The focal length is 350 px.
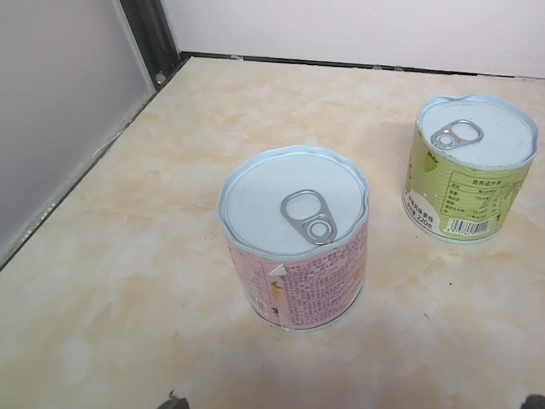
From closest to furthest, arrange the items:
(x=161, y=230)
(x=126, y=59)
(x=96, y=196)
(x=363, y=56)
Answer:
(x=161, y=230)
(x=96, y=196)
(x=363, y=56)
(x=126, y=59)

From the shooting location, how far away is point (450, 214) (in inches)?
7.85

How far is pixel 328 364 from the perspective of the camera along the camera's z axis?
0.175 metres

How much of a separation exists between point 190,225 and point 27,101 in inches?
7.51

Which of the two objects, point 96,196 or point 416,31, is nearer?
point 96,196

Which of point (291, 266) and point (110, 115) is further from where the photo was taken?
point (110, 115)

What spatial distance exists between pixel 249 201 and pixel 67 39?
296 millimetres

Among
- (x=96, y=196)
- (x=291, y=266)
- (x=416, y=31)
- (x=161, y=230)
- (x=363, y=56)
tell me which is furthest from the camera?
(x=363, y=56)

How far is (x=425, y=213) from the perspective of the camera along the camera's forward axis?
8.41 inches

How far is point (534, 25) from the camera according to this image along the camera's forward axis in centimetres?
33.6

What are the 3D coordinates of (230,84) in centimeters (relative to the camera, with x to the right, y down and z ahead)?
(-3.8, -11.7, 38.6)

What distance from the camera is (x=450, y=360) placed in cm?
16.4

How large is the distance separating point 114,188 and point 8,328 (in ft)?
0.342

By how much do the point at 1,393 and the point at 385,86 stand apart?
35.7 centimetres

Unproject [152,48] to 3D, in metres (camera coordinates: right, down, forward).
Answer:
(-0.132, -0.169, 0.459)

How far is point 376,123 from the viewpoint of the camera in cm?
31.5

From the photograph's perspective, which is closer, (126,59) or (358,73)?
(358,73)

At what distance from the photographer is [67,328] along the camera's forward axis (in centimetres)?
21.5

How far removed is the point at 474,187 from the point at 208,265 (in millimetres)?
167

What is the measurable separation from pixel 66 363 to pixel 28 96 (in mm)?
233

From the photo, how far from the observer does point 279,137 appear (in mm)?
313

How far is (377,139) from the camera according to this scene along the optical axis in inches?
11.71

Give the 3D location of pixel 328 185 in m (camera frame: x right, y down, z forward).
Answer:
(0.030, -0.009, 0.178)
